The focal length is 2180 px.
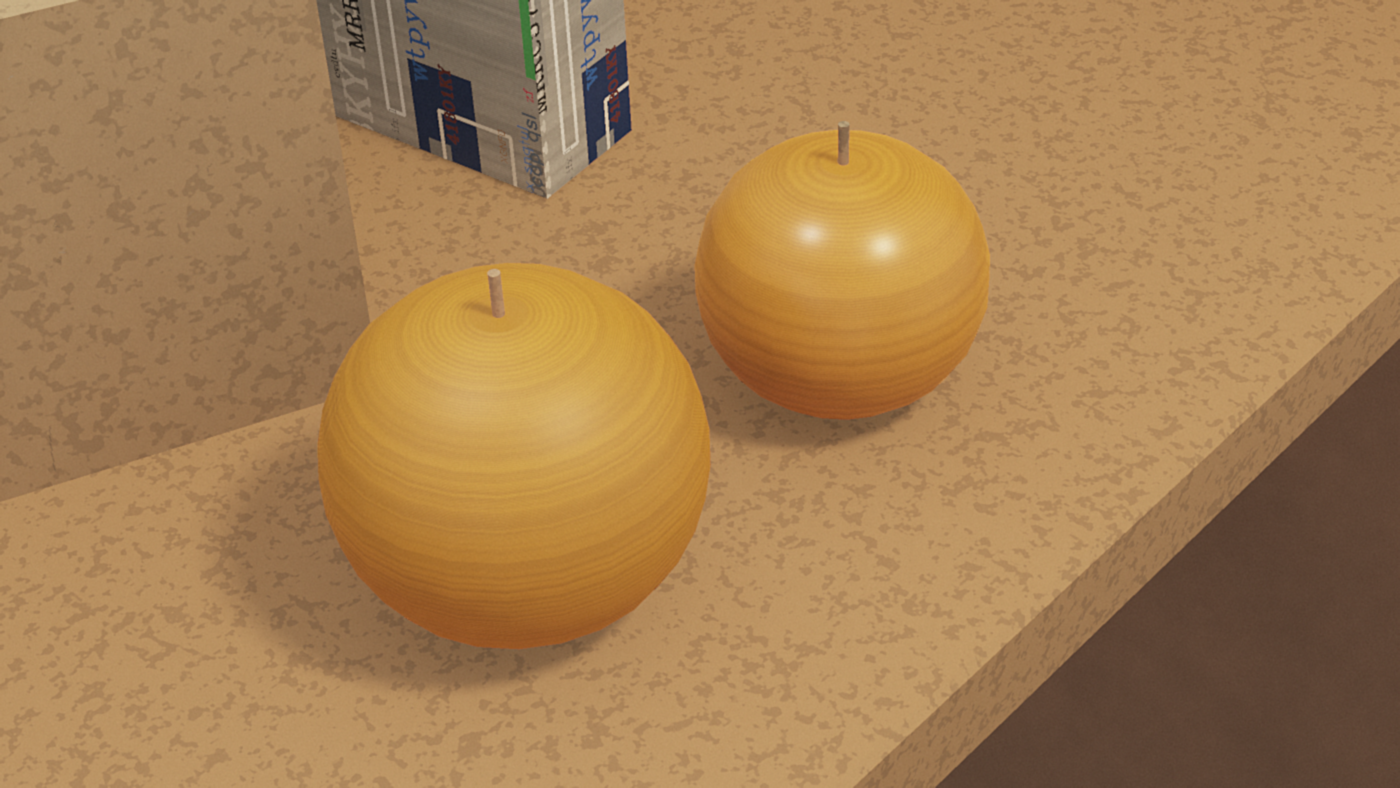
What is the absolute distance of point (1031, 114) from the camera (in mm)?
612

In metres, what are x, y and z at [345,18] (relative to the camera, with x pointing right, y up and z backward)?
(-0.097, 0.102, -0.594)

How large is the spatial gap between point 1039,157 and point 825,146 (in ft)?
0.399

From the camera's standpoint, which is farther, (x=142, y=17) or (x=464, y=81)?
(x=464, y=81)

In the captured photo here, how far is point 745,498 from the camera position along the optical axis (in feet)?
1.630

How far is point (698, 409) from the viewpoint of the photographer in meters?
0.445

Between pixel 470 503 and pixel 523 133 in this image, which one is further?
pixel 523 133

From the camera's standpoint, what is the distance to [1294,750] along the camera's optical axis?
2.850 feet

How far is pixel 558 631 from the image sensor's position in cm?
43.6

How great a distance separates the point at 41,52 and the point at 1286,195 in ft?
1.050

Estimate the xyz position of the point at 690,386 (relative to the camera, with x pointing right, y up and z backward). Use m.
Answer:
(-0.002, 0.002, -0.444)

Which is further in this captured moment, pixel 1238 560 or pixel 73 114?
pixel 1238 560

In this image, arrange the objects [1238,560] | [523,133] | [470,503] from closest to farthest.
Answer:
[470,503] → [523,133] → [1238,560]

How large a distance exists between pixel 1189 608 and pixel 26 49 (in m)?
0.563

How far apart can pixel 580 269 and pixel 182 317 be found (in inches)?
4.40

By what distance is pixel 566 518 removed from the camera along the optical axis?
0.418 metres

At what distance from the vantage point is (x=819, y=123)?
61.2cm

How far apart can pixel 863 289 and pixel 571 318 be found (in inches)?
2.94

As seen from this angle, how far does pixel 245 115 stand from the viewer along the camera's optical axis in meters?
0.471

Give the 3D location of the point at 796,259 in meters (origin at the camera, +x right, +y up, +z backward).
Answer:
(0.021, 0.029, -0.476)

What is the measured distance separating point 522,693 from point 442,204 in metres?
0.179

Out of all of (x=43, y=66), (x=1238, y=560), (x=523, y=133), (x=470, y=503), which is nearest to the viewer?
(x=470, y=503)

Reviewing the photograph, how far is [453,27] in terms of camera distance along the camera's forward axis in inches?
22.46
